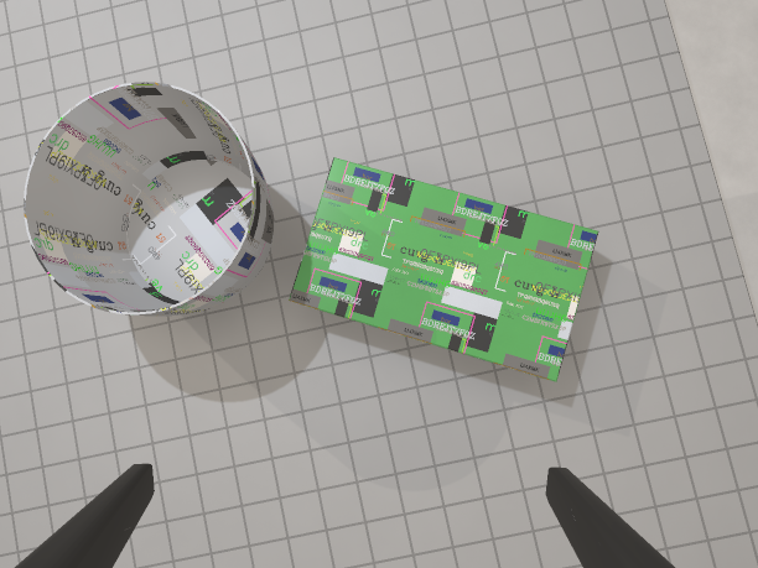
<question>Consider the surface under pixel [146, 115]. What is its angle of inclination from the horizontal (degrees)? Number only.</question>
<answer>87</answer>
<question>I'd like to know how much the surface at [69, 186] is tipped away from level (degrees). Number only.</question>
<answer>87</answer>
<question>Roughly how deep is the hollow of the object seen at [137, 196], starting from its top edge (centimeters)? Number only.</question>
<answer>9.2</answer>
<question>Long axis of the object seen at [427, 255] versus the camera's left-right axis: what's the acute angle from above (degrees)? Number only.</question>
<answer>17</answer>
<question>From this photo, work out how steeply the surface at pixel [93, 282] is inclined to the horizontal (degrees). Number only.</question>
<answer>86</answer>
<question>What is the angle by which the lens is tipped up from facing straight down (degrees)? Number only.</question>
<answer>6</answer>
